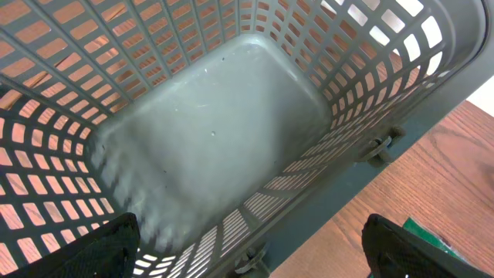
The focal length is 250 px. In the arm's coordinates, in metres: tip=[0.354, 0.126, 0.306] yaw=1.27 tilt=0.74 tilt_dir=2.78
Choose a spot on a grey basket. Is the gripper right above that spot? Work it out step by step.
Grey basket: pixel (218, 150)
Spot straight below the gripper: (235, 216)
Error right in the picture ≈ -0.029 m
Error up in the picture ≈ 0.100 m
Picture right, in the arm's axes = (cos(yaw), sin(yaw)) = (cos(1.27), sin(1.27)) = (0.296, 0.955)
Picture up, in the arm's axes = (-sin(yaw), cos(yaw)) = (-0.955, 0.296)
Move = error right × picture right + error up × picture up = -0.029 × (0.296, 0.955) + 0.100 × (-0.955, 0.296) = (-0.104, 0.002) m
New position = tip + move = (0.354, 0.126) + (-0.104, 0.002) = (0.250, 0.128) m
Distance to move = √((-0.104)² + 0.002²) = 0.104 m
Lined up (within 0.02 m)? 0.104 ≥ 0.02, so no
